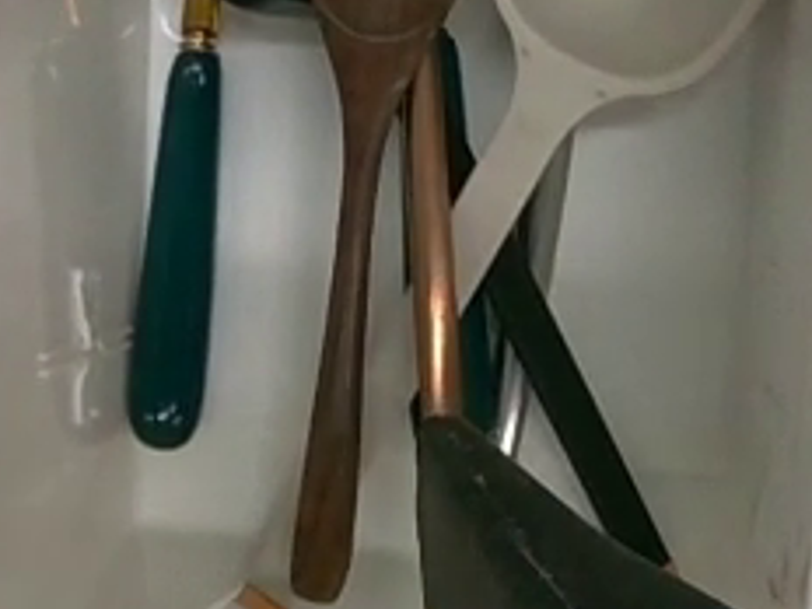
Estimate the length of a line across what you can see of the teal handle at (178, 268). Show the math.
Physical span ≈ 8.6 cm
Opposite edges: (158, 449), (204, 35)
Span in pixels = sqrt((204 - 158)^2 + (449 - 35)^2) = 417 px
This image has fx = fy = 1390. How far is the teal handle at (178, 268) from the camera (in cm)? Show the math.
Depth = focal length * physical span / span in pixels = 1390 * 8.6 / 417 = 28.7 cm
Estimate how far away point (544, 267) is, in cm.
27.1
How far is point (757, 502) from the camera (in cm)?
24.5
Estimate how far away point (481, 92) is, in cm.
27.5
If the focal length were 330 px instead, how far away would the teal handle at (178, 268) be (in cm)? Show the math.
Depth = focal length * physical span / span in pixels = 330 * 8.6 / 417 = 6.8 cm
